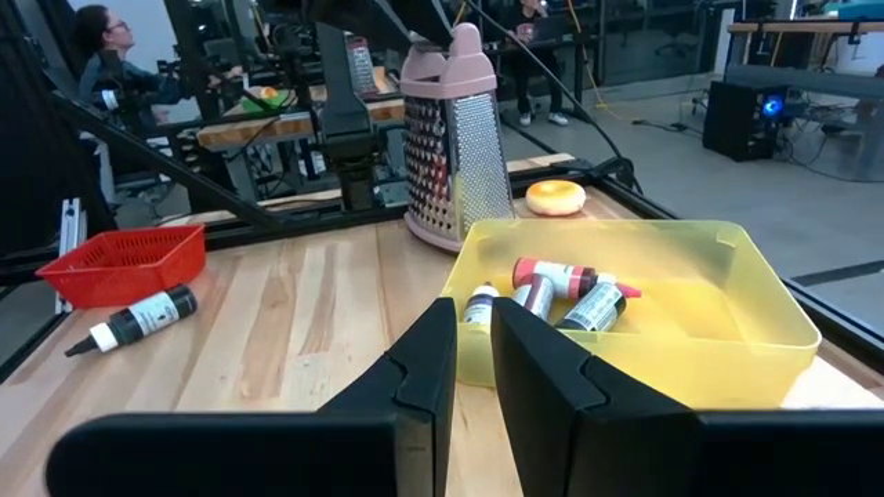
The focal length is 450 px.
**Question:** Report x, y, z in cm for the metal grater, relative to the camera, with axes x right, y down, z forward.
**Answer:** (1.1, -12.4, 50.3)

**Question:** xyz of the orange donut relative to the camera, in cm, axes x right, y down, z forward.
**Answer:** (16.1, -7.2, 62.7)

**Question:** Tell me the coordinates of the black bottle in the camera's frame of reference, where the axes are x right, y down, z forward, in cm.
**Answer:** (-31.1, 7.3, 46.1)

